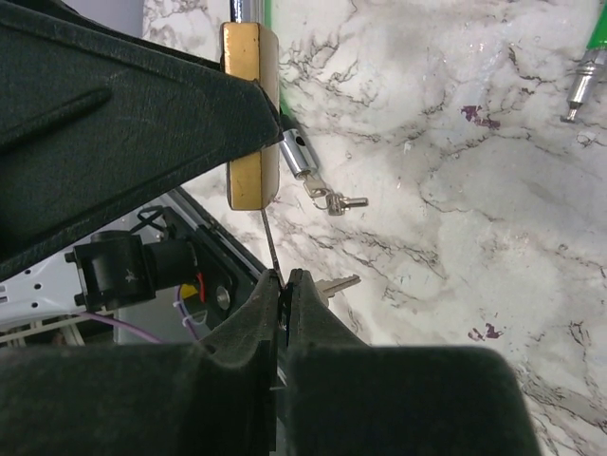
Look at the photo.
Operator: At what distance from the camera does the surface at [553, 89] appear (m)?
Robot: 0.190
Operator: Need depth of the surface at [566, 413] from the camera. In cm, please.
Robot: 20.7
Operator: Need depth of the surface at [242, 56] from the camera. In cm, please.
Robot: 8.5
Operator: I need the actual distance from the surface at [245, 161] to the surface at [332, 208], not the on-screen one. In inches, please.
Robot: 8.7
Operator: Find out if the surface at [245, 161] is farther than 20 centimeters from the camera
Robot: no
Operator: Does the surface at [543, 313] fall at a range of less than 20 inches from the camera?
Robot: yes
